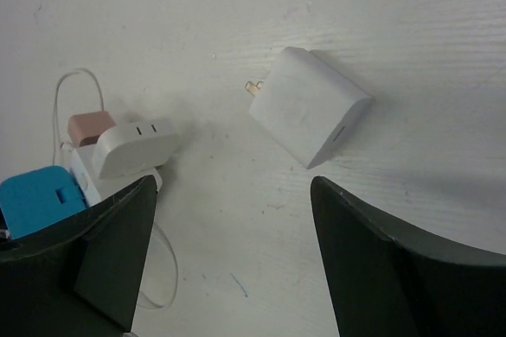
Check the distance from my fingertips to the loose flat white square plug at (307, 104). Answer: 7.5 centimeters
